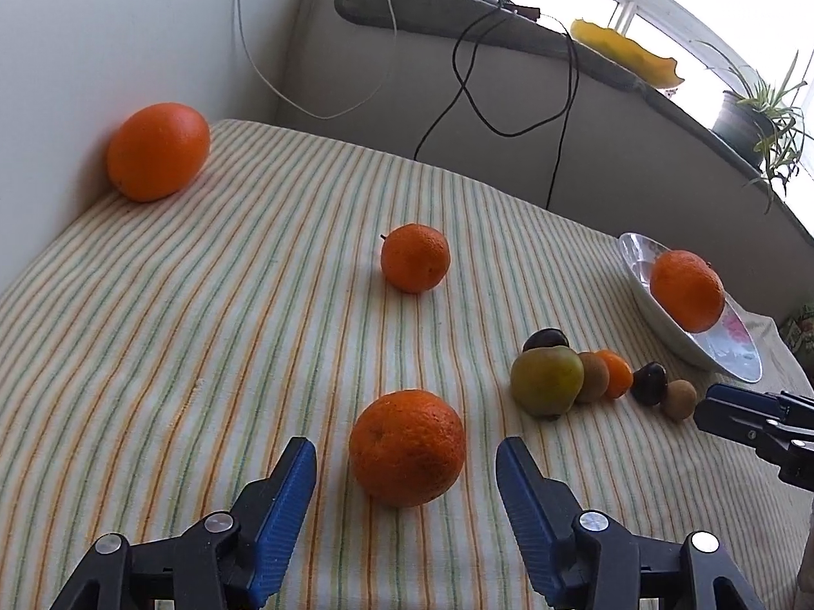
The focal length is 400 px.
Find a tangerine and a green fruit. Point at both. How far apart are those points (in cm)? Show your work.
Tangerine: at (408, 439), depth ≈ 11.3 cm
Green fruit: at (544, 375), depth ≈ 16.4 cm
Offset in the image plane ≈ 6.0 cm
Depth offset = 16.4 - 11.3 = 5.1 cm
Distance = √(offset in the image plane² + depth offset²) = √(6.0² + 5.1²) = 7.9 cm
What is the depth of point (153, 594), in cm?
6.0
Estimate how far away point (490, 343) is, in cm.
20.5
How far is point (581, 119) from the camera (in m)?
0.457
